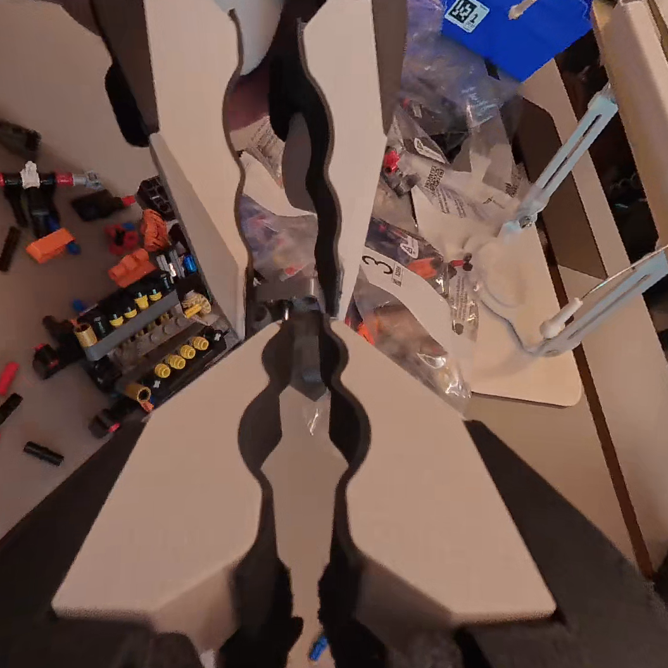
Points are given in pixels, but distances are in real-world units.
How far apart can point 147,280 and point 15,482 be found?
10.8 centimetres

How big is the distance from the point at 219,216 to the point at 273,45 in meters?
0.079

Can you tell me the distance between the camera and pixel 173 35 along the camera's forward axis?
0.477 ft

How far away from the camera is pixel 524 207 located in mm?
490

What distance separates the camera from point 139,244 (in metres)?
0.289

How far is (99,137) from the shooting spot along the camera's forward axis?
0.998 feet

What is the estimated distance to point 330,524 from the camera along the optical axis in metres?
0.278

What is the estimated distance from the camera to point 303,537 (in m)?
0.266

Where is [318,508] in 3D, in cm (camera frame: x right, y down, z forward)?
(-1.0, 9.8, 27.9)

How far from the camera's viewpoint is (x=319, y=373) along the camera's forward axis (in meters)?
0.148

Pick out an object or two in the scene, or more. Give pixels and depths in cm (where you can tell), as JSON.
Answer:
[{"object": "blue bin", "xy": [465, 13], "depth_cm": 60.1}, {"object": "black studded assembly", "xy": [146, 337], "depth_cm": 23.8}, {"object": "clear plastic bag", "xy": [415, 284]}]

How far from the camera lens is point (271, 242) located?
0.296 m

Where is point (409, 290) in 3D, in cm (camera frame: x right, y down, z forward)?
(4.3, -2.4, 30.5)

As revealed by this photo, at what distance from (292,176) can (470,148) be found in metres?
0.326
